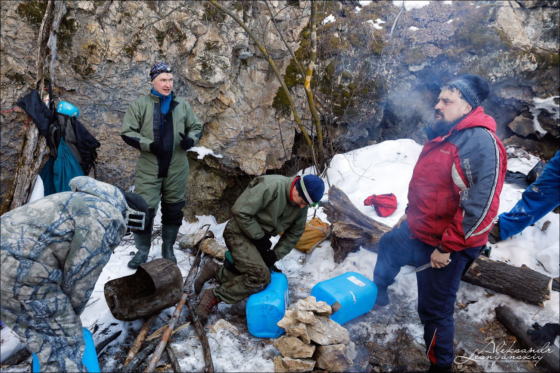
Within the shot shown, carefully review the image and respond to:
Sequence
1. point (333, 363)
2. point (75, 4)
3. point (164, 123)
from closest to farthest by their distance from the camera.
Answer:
point (333, 363), point (164, 123), point (75, 4)

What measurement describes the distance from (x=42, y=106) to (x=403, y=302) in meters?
4.49

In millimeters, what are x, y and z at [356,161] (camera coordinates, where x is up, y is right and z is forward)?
(519, 1570, 5867)

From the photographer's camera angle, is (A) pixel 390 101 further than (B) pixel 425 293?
Yes

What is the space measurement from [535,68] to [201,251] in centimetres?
718

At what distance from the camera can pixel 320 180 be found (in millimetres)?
2727

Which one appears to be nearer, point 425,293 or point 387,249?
point 425,293

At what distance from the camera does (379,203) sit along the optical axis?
427 centimetres

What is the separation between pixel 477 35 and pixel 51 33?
7553 mm

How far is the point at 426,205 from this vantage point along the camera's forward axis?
2.36 meters

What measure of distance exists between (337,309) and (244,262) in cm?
97

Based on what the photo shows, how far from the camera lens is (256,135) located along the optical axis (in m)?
5.77

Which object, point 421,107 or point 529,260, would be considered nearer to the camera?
point 529,260

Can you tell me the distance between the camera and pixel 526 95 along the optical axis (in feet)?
19.7

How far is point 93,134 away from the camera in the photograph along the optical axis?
4738 mm

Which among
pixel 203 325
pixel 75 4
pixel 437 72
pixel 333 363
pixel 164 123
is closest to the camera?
pixel 333 363

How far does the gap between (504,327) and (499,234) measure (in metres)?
1.10

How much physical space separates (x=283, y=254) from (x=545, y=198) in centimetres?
295

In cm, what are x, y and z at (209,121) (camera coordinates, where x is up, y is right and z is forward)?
(123, -134, 545)

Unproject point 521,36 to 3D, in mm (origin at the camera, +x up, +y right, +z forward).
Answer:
(3098, 4966, 5922)

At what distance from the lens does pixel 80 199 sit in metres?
1.73

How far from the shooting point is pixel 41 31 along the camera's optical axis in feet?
11.5

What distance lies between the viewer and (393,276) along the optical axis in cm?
291
